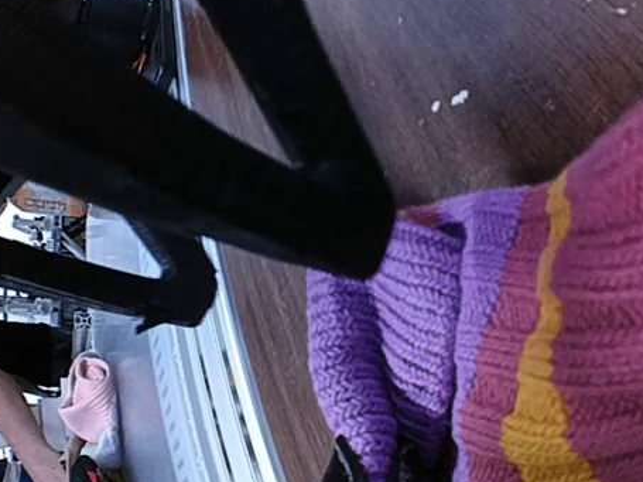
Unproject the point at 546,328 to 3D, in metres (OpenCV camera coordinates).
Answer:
(0.030, 0.012, 0.059)

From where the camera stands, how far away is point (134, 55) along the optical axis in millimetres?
353

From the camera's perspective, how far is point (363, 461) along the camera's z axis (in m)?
0.080

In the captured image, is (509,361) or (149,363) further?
(149,363)

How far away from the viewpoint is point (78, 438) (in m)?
0.434

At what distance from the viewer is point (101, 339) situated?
20.90 inches

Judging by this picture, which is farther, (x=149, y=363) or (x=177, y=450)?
(x=149, y=363)

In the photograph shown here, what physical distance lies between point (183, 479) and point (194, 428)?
50 millimetres

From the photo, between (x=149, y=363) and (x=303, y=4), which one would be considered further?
(x=149, y=363)

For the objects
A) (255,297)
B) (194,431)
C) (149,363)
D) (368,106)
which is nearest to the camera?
(368,106)

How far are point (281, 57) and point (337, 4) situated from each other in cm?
8.8

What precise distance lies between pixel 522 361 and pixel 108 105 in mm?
59

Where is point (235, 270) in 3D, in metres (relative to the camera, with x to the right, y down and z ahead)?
(-0.034, 0.012, 0.190)

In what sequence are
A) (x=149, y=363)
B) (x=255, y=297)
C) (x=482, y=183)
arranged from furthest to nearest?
(x=149, y=363) > (x=255, y=297) > (x=482, y=183)

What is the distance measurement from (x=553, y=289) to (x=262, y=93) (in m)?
0.049

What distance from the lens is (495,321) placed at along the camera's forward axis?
2.68 inches

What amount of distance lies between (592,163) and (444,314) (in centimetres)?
3.6

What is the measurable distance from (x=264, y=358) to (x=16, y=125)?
0.138 metres

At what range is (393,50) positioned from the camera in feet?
0.368

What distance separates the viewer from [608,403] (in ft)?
0.162

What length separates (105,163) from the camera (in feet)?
0.139

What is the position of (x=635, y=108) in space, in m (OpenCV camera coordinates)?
(0.048, -0.020, 0.061)

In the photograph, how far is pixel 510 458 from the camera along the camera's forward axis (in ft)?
0.193
